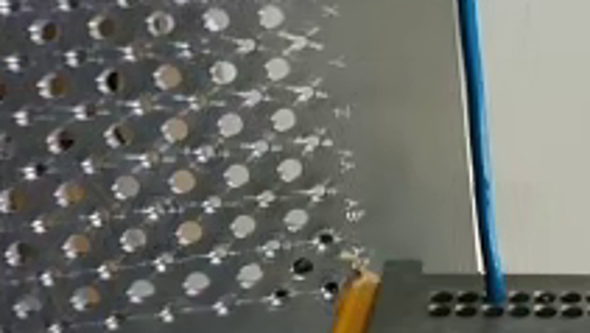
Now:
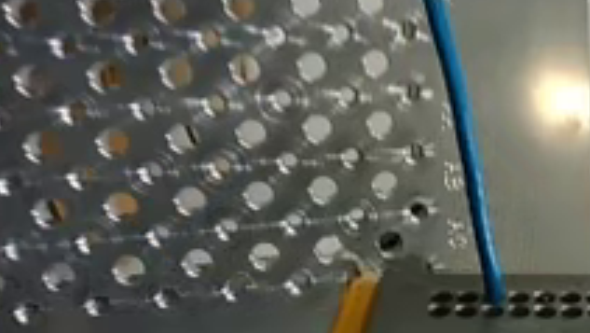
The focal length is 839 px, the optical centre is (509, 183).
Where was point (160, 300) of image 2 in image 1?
[111, 323]
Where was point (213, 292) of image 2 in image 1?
[155, 314]
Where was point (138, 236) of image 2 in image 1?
[92, 270]
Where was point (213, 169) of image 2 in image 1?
[152, 212]
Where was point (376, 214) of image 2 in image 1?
[289, 244]
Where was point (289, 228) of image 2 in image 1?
[216, 258]
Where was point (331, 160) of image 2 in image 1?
[249, 201]
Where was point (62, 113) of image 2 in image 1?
[28, 171]
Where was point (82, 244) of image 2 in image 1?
[46, 278]
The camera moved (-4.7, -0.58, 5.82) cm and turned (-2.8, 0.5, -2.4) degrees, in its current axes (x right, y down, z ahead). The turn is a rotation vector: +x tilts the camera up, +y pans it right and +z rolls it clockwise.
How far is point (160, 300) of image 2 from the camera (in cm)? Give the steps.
Match in image 1: (111, 323)
Lens distortion: small
With the camera's turn undone = (111, 323) rotated by (2.8, -0.5, 2.4) degrees = (100, 265)
Disparity in x = 100 - 160 = -60 px
Pixels from centre = 100 - 509 = -409 px
Depth = (focal length * move right - pixels from centre * move ahead) / disparity = (839 * (-4.7) - (-409) * 5.82) / (-60) = (-3943.3 - (-2380.38)) / (-60) = -1562.92 / (-60) = 26.0 cm
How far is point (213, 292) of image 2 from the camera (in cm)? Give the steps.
Match in image 1: (155, 314)
Lens distortion: small
With the camera's turn undone = (155, 314) rotated by (2.8, -0.5, 2.4) degrees = (144, 258)
Disparity in x = 144 - 213 = -69 px
Pixels from centre = 144 - 509 = -365 px
Depth = (focal length * move right - pixels from centre * move ahead) / disparity = (839 * (-4.7) - (-365) * 5.82) / (-69) = (-3943.3 - (-2124.3)) / (-69) = -1819 / (-69) = 26.4 cm
